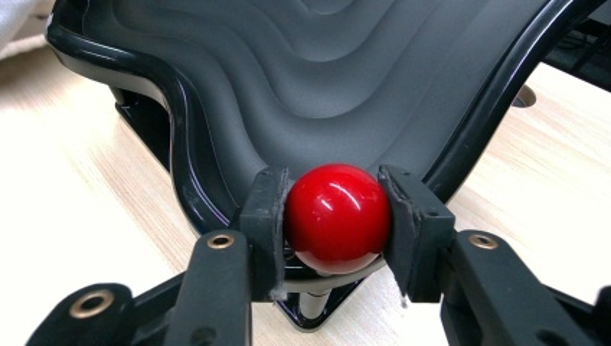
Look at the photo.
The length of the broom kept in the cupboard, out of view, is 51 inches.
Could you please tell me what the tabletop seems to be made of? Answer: The tabletop seems to be made of light wood or a wood-effect laminate.
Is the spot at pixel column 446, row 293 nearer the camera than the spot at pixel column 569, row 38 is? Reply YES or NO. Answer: YES
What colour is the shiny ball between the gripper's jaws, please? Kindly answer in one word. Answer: Red
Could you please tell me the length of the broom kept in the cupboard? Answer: The broom in the cupboard is 51 inches long.
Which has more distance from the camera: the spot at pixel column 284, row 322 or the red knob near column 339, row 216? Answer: spot at pixel column 284, row 322
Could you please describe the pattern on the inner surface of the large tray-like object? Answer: Wavy, curving ridges
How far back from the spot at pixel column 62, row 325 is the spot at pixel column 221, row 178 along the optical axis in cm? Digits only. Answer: 9.4
